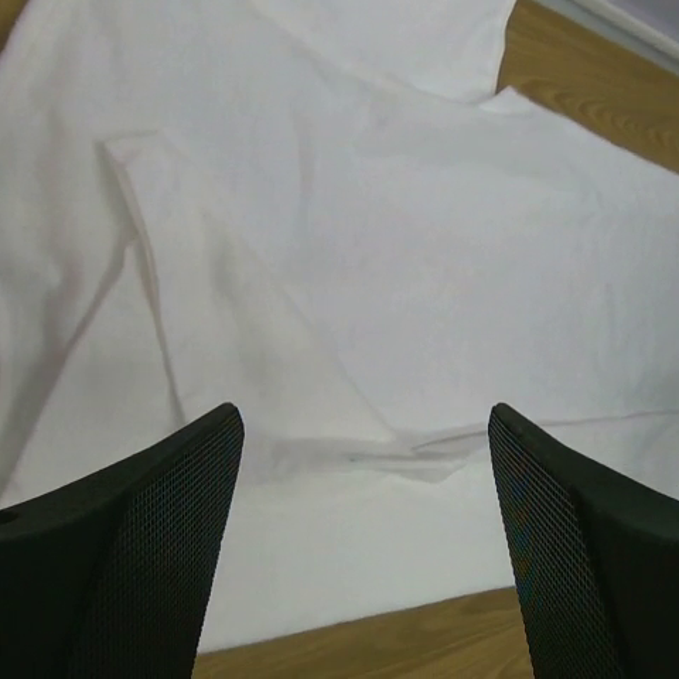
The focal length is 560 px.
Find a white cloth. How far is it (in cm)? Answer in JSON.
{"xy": [436, 258], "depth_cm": 36.4}
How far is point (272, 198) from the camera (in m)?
0.298
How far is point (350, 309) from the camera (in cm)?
33.1
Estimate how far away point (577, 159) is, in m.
0.436
